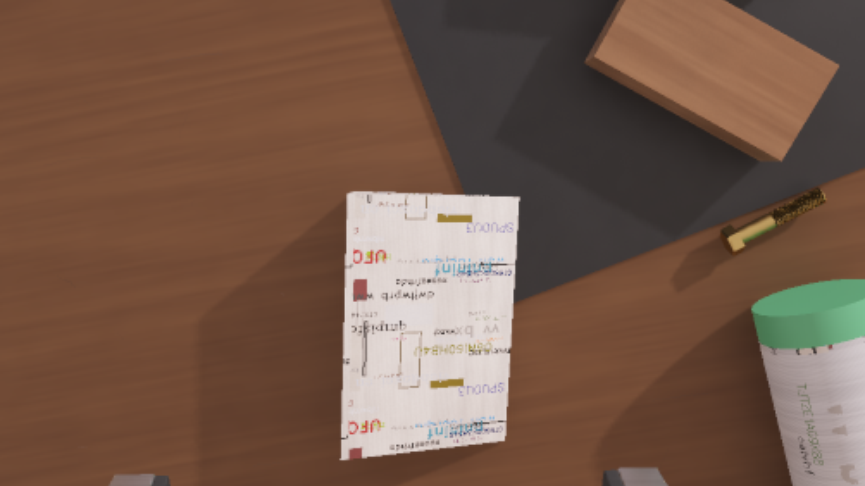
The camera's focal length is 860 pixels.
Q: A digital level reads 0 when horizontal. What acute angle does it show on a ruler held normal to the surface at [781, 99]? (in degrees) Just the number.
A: 90
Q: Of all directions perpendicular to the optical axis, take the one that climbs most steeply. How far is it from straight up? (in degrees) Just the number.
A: 85
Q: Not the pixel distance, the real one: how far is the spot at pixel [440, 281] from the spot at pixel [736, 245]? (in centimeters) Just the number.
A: 13.6
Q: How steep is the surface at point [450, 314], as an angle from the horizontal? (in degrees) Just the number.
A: 27
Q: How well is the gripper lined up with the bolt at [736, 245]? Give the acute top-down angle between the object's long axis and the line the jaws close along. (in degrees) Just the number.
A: 28
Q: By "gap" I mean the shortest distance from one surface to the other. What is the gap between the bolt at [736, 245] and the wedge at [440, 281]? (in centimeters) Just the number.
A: 9.3
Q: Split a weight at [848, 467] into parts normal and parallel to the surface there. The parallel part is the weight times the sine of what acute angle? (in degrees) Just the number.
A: 24
